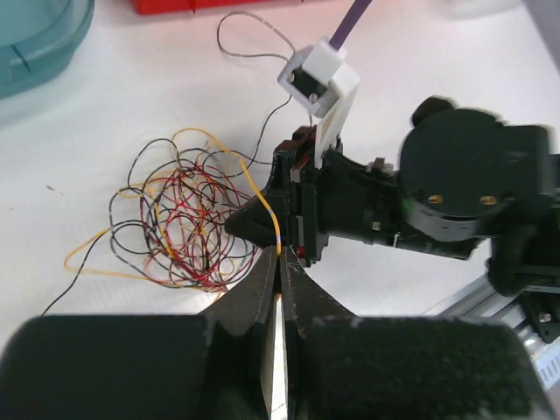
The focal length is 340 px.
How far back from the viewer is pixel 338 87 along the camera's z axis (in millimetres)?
211

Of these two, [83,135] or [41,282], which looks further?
[83,135]

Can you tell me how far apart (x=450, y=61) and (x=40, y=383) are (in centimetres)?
63.3

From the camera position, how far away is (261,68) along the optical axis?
40.6cm

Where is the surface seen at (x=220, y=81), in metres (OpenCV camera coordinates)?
(-0.053, -0.157, 0.387)

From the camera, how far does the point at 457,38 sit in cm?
53.1

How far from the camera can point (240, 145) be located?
14.89 inches

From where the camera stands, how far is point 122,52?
0.359 m

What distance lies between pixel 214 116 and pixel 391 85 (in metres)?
0.261

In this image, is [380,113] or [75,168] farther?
[380,113]

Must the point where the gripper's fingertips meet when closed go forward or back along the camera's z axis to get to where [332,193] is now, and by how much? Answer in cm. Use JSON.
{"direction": "forward", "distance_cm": 9.8}

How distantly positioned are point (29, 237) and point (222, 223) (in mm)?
171

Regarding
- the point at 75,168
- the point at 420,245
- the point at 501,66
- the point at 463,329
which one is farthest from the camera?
the point at 501,66

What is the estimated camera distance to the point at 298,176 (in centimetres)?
23.8

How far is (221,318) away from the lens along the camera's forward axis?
7.3 centimetres

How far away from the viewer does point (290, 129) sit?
401mm

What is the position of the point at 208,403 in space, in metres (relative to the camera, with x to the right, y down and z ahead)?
(-0.006, 0.021, 0.038)

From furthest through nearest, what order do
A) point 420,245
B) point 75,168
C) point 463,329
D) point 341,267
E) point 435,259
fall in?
1. point 435,259
2. point 341,267
3. point 75,168
4. point 420,245
5. point 463,329

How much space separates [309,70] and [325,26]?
29.6cm

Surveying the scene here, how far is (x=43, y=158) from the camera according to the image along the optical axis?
0.317 m

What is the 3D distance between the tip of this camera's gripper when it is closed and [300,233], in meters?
0.123

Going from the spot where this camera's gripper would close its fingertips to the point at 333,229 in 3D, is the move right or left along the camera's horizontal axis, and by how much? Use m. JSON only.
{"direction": "right", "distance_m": 0.052}

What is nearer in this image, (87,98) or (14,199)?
(14,199)

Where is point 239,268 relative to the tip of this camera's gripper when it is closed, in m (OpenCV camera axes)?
(-0.028, 0.034, 0.200)

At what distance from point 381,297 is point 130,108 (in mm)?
348

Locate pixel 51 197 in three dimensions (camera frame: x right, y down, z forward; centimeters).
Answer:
(-19.8, -2.0, 31.2)

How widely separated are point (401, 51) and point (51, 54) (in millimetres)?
444
